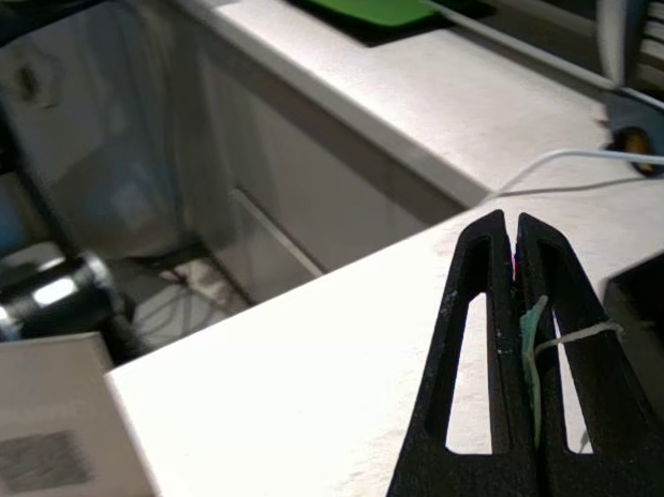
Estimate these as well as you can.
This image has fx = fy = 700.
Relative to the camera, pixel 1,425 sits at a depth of 0.359 m.
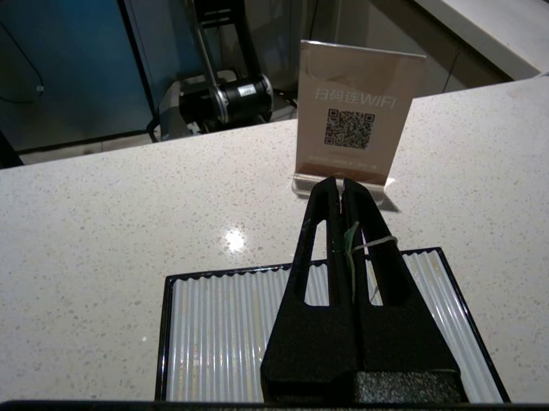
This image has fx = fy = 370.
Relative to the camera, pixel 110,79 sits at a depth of 1.609 m.
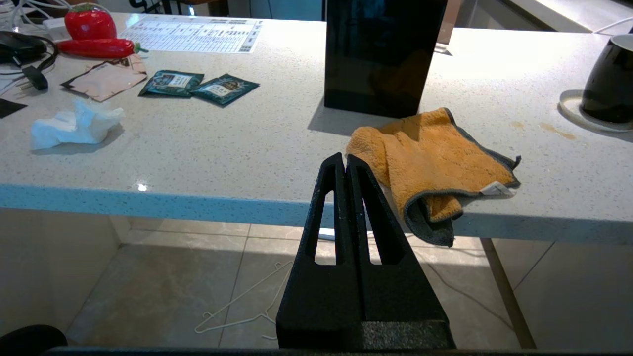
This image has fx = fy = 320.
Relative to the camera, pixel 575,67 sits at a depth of 0.560 m.
